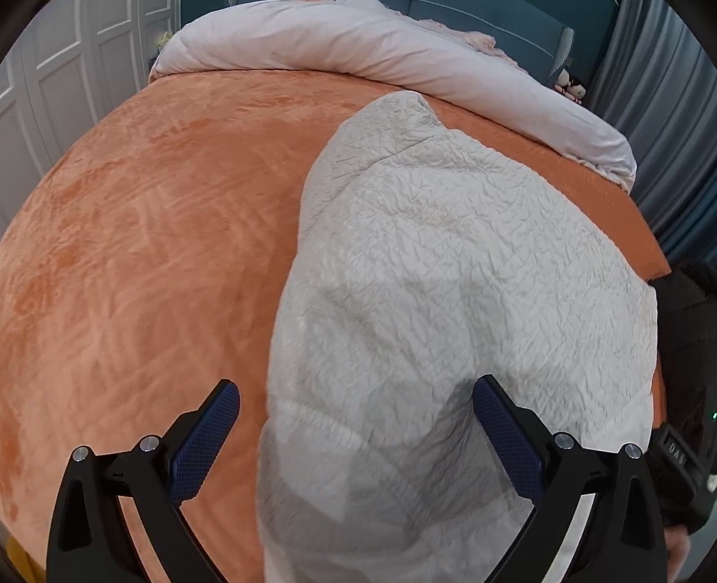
So how far away from us is pixel (207, 213) in this picture?
(1) 0.281 metres
(2) 0.135 metres
1
I'd like the distance from the camera to the bedspread at (136, 249).
(1) 0.032 metres
(2) 0.123 metres
(3) 0.063 metres
(4) 0.241 metres
4
Please report the distance between the lens and the garment at (447, 278).
(1) 0.063 metres
(2) 0.116 metres
2
Pixel (394, 367) is how far from the bedspread at (136, 249)?
(1) 0.435 metres
(2) 0.298 metres
(3) 0.204 metres
2
Is pixel (258, 231) or pixel (394, 367) the nearer one?
(1) pixel (258, 231)
(2) pixel (394, 367)
2
